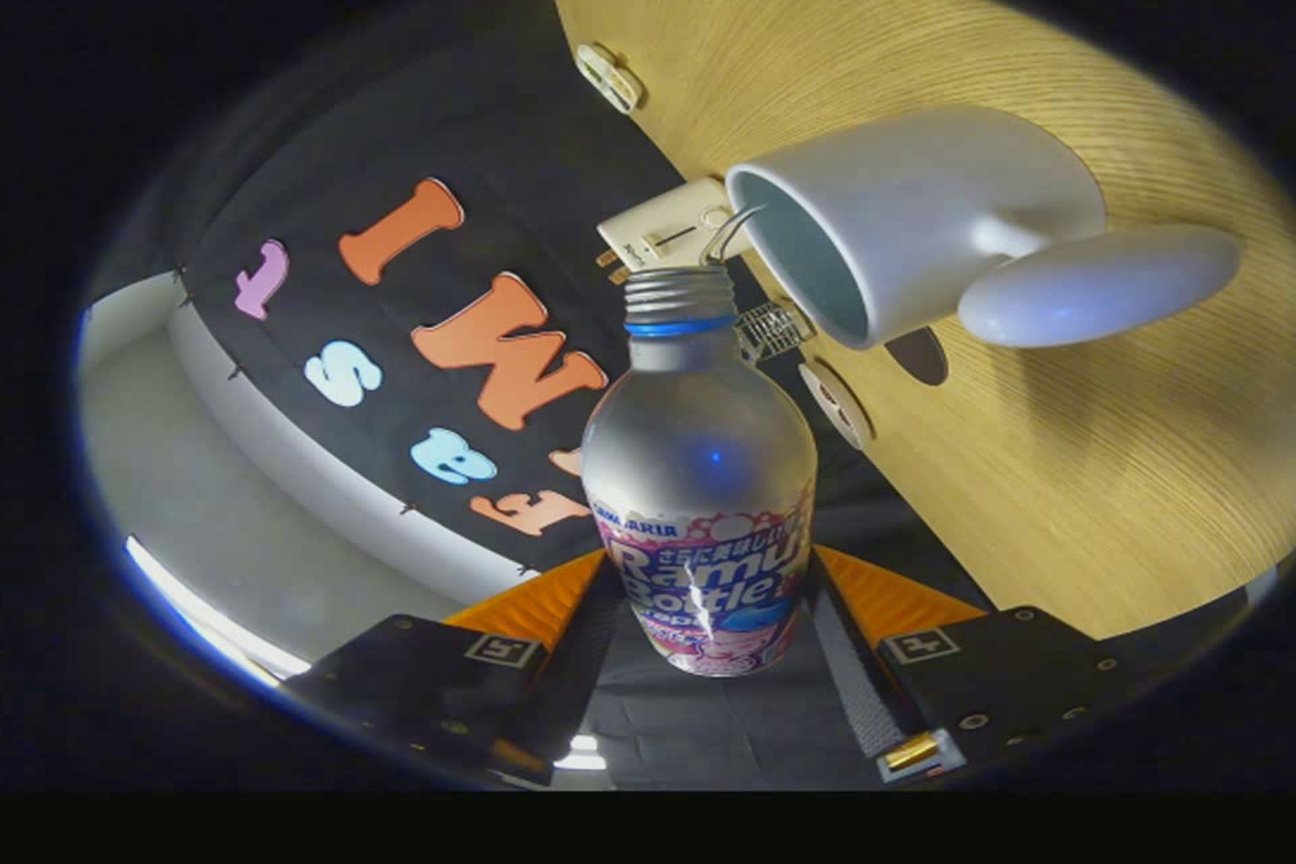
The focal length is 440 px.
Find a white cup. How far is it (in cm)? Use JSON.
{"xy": [903, 222], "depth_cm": 9.0}
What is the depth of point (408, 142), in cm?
51.6
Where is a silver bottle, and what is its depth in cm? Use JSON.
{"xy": [701, 464], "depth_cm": 9.9}
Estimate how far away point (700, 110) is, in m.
0.325
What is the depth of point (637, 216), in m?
0.455
